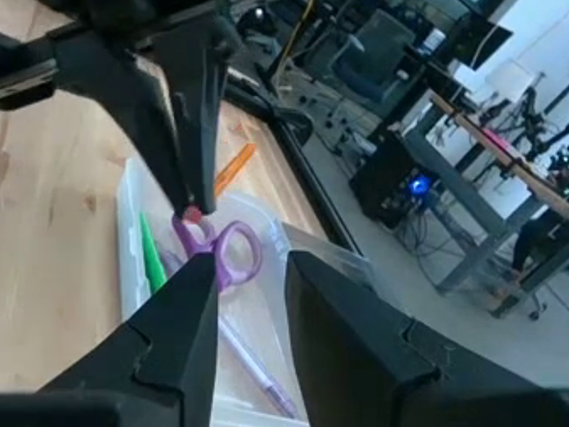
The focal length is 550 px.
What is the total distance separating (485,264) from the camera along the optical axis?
11.532ft

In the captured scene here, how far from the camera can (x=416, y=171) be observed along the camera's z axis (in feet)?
11.30

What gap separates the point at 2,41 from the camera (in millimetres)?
217

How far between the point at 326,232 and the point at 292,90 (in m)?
3.82

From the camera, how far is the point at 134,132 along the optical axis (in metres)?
0.22

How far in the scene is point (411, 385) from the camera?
0.07m

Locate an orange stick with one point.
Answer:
(237, 157)

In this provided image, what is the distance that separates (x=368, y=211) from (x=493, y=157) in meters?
0.78

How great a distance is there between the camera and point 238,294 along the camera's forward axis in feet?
1.27

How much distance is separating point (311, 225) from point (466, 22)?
3528 mm

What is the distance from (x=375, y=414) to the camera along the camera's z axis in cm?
7.2

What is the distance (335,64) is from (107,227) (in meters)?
3.95

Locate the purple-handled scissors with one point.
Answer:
(218, 248)

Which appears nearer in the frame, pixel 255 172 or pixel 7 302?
pixel 7 302

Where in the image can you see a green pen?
(151,255)

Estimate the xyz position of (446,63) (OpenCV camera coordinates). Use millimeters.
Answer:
(1043, -981, 3713)

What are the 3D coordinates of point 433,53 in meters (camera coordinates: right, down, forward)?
(0.979, -1.073, 3.793)

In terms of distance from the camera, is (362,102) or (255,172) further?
(362,102)

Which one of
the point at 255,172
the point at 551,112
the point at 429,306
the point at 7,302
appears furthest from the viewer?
the point at 551,112

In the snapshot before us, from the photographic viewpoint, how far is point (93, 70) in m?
0.21
